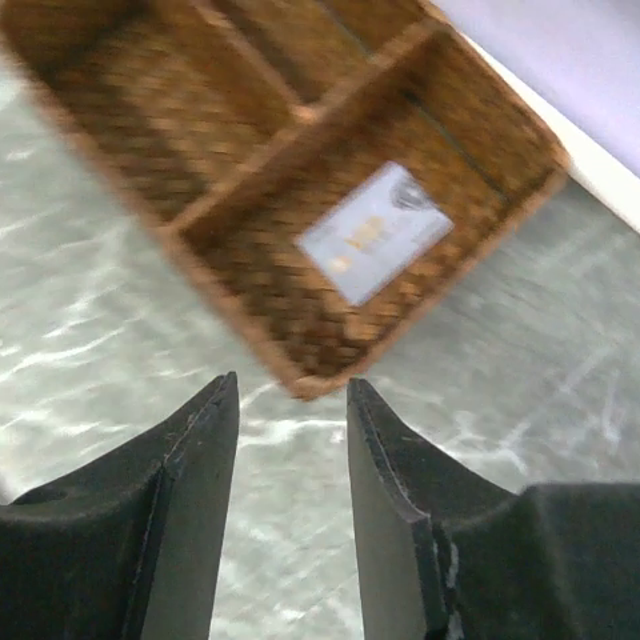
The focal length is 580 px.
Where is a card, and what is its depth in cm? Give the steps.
Location: (375, 234)
Edge pixels: (325, 275), (423, 192)
Span in the image = √((423 − 325)² + (275 − 192)²) = 128 px
True span ≈ 8.4 cm
Depth = focal length × true span ÷ span in the image = 580 × 8.4 ÷ 128 = 38.1 cm
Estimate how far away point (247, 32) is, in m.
0.38
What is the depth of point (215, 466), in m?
0.11
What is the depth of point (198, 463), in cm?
9.6
